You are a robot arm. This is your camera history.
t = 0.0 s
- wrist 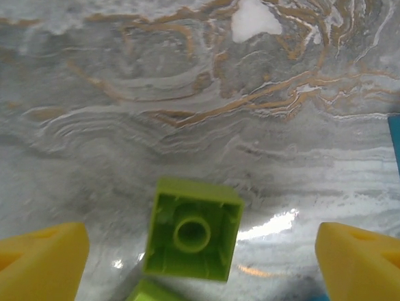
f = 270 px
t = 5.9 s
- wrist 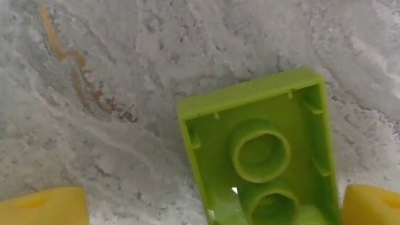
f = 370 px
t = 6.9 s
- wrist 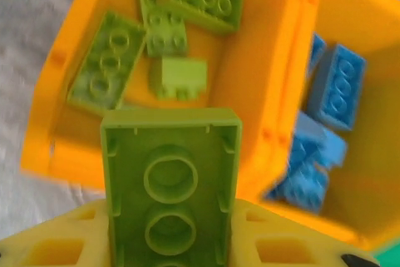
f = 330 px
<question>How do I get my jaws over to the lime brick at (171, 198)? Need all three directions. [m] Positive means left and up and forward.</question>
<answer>[+0.000, +0.019, -0.011]</answer>
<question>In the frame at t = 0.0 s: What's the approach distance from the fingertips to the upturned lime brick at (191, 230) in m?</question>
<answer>0.009</answer>
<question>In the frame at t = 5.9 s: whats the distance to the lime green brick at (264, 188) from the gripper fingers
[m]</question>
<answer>0.015</answer>
